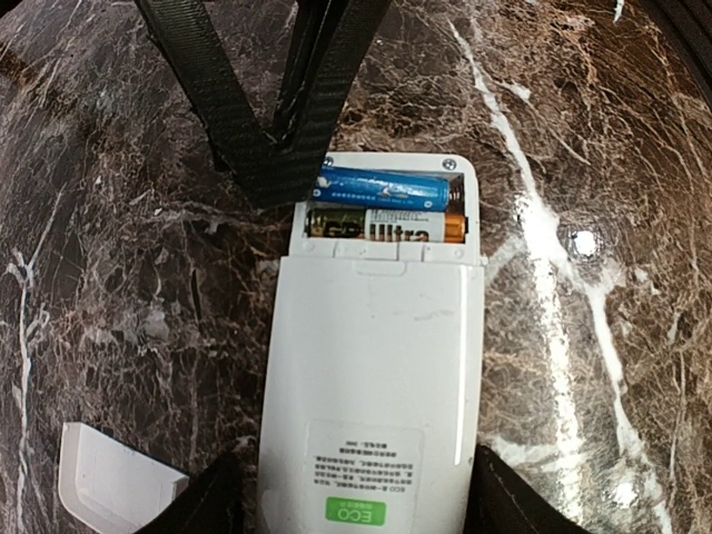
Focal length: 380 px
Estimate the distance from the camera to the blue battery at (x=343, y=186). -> around 10.5 cm
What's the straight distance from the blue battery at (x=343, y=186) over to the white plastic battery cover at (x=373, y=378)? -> around 5.2 cm
